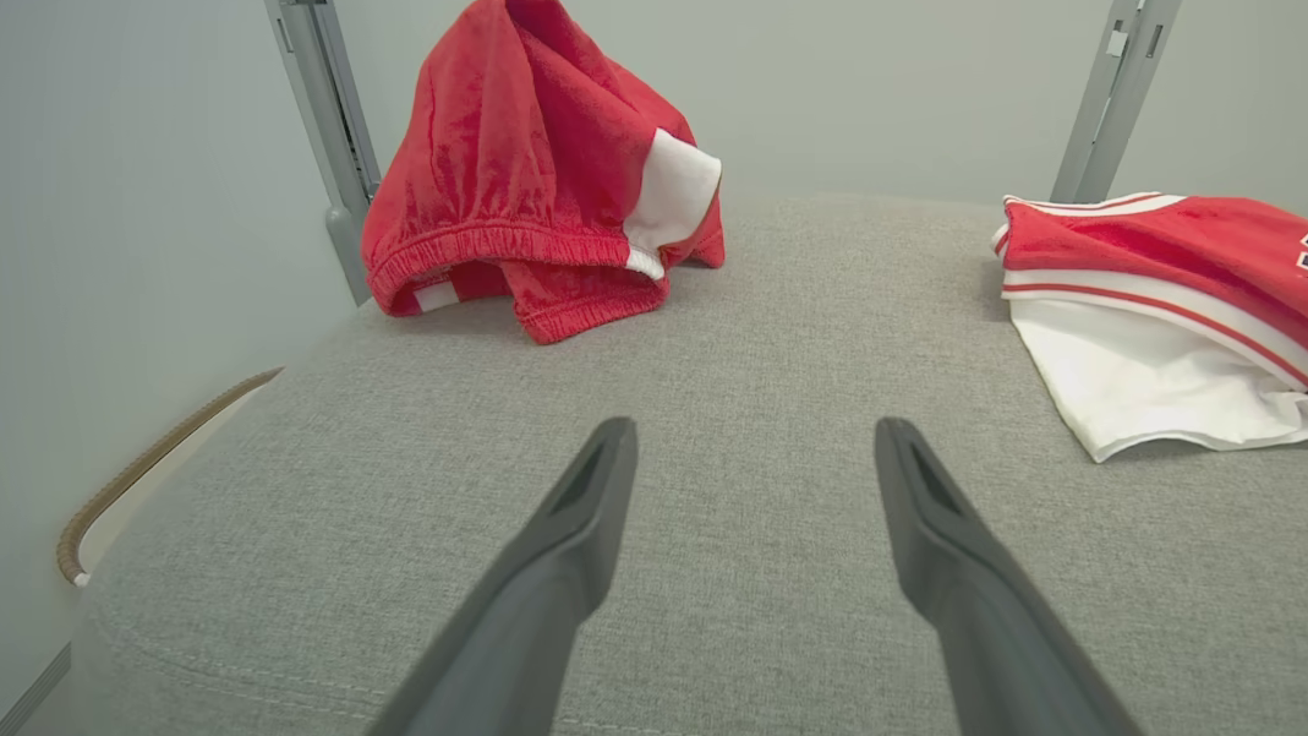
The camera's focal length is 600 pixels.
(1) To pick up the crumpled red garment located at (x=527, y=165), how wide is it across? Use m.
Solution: Approximately 0.153 meters.
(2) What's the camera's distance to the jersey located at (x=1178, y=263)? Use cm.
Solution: Maybe 28.9 centimeters.
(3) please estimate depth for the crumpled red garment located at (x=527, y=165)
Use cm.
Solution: About 26.8 centimeters from the camera.
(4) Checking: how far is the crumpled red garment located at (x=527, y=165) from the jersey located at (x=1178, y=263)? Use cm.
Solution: Roughly 31.5 centimeters.
